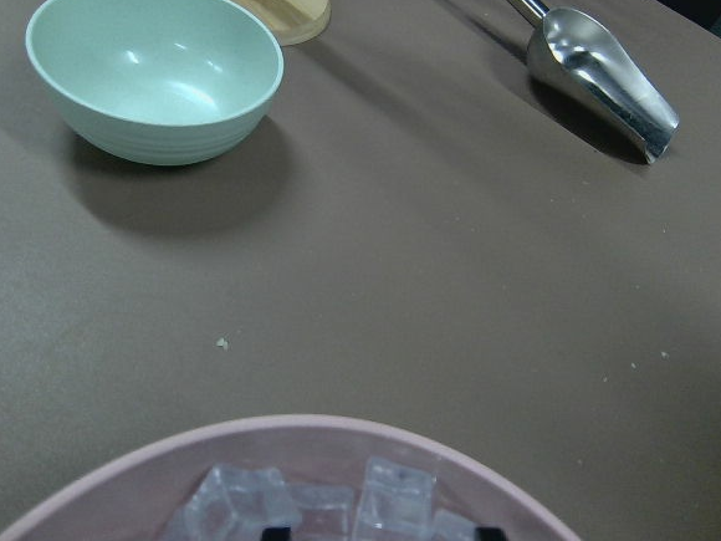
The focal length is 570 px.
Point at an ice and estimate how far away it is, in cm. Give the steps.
Pixel: (394, 510)
Edges: (361, 498), (431, 503)
Size in pixels = √((431 - 361)² + (503 - 498)²) = 70 px
True size ≈ 2.0 cm
Depth = focal length × true size / size in pixels = 570 × 2.0 / 70 = 16.3 cm
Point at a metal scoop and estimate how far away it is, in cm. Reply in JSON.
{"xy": [576, 56], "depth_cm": 49.2}
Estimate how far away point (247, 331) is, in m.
0.281
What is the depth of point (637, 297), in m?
0.363
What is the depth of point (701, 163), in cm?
48.4
